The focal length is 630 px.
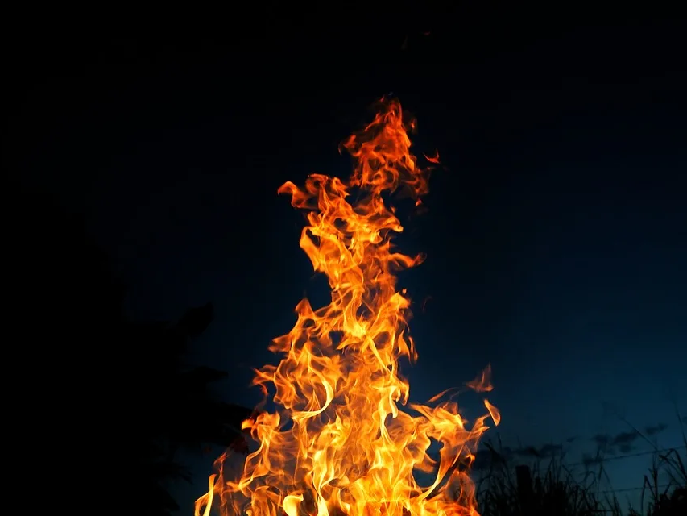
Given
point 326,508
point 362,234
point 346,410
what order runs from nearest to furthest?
point 326,508 < point 346,410 < point 362,234

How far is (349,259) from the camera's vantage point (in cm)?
705

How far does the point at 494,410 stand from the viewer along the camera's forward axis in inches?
236

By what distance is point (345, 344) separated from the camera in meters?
6.45

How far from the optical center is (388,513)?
16.9 feet

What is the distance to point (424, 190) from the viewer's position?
7.69m

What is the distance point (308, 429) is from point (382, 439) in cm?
70

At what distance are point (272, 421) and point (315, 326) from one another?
42.9 inches

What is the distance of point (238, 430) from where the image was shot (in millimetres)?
19810

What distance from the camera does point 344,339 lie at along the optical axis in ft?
21.3

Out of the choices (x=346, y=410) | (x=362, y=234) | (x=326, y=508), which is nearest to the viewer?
(x=326, y=508)

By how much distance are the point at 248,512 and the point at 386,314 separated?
2.34 m

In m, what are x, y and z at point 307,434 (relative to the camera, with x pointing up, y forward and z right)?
(-1.64, 5.87, -0.34)

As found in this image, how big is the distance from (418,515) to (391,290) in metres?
2.43

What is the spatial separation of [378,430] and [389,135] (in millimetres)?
3833

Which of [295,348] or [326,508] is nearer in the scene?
[326,508]

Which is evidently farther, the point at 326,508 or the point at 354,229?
the point at 354,229

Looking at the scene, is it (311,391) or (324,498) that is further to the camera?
(311,391)

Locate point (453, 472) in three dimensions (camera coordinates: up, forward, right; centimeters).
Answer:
(-185, 545, 95)

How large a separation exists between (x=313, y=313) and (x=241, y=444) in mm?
13860

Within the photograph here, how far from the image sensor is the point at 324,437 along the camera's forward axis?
5832mm

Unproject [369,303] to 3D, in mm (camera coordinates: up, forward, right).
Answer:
(-489, 6766, 277)

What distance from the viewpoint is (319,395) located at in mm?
6265
